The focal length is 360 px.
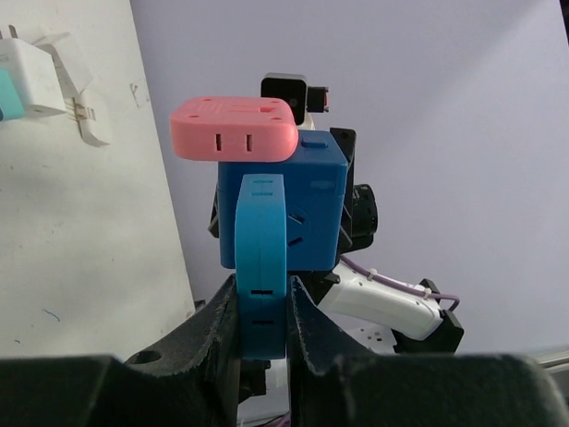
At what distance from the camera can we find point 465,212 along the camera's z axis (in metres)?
0.823

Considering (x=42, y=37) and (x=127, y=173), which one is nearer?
(x=42, y=37)

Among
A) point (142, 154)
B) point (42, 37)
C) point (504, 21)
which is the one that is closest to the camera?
point (42, 37)

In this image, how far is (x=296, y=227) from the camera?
17.2cm

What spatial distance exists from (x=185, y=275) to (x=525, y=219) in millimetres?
775

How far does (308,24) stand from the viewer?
2.662 feet

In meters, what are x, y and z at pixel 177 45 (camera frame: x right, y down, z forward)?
(-0.238, -0.374, 0.805)

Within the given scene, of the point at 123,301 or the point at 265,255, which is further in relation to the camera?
the point at 123,301

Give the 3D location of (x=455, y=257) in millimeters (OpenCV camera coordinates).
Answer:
(397, 102, 827)

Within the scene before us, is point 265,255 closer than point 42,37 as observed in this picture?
Yes

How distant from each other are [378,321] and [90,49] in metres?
0.548

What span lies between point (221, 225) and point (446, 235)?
76.8 centimetres

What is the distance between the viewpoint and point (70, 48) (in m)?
0.398

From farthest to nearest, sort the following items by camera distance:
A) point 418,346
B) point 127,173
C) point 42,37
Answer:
point 127,173 → point 418,346 → point 42,37

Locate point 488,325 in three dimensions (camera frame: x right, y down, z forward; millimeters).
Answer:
(478, 264, 831)

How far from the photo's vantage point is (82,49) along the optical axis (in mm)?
488

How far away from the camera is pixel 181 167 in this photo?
80.6 centimetres

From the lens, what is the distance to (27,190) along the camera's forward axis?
1.053ft

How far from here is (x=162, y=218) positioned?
2.209ft

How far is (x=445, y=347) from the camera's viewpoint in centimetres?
47.7

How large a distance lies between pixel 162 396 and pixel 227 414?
6.3cm

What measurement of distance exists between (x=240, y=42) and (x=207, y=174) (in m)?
0.305

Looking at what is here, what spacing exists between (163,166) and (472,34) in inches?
29.28
